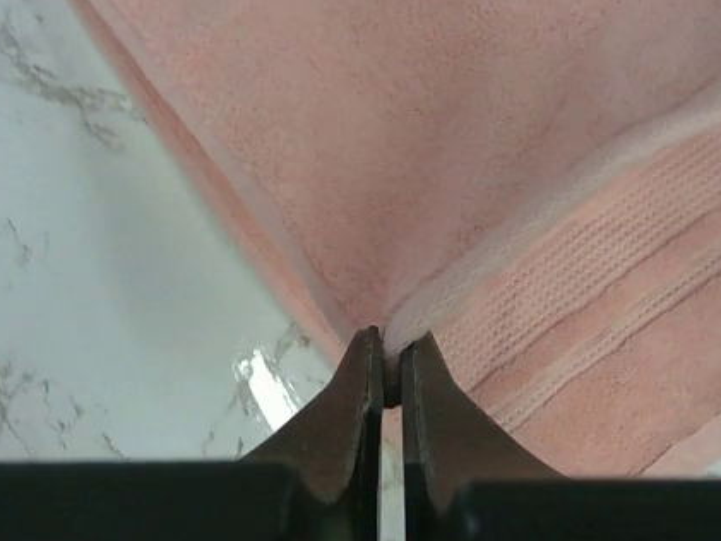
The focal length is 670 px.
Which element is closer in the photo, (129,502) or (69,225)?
(129,502)

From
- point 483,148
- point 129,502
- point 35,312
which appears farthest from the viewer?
point 35,312

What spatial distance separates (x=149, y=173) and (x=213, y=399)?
3.62 inches

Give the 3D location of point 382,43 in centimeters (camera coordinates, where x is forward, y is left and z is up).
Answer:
(24.8, -0.8, 8.4)

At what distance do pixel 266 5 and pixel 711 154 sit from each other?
17.3 cm

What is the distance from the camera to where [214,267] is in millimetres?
267

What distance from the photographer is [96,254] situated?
26.7 centimetres

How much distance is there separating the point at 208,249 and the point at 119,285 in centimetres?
3.7

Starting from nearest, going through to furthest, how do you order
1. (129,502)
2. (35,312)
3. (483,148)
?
(129,502), (483,148), (35,312)

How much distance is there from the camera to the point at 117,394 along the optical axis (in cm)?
26.7

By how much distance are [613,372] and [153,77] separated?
20.5 centimetres

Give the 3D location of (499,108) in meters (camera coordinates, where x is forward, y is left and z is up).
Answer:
(0.239, -0.050, 0.058)

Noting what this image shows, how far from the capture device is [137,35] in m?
0.256

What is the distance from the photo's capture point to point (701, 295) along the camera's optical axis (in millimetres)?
244

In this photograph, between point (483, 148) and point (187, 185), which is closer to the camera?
point (483, 148)

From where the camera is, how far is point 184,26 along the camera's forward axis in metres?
0.254

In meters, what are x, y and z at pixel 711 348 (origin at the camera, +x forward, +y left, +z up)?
(0.251, -0.136, -0.030)

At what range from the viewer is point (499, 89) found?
0.789ft

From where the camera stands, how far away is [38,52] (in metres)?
0.268

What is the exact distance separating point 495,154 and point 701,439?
140 millimetres

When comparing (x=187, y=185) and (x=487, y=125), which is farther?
(x=187, y=185)

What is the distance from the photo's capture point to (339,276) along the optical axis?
236 mm

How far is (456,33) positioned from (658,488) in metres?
0.235
